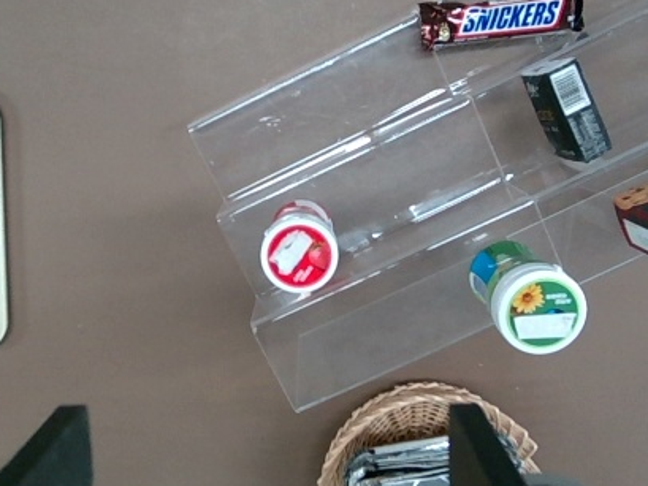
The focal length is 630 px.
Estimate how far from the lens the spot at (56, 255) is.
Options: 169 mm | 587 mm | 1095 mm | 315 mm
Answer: 587 mm
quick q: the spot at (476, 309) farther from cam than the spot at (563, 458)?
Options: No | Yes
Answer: No
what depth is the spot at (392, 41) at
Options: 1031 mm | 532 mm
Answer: 532 mm
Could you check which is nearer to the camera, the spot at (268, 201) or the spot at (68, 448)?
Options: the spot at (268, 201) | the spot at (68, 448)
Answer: the spot at (68, 448)
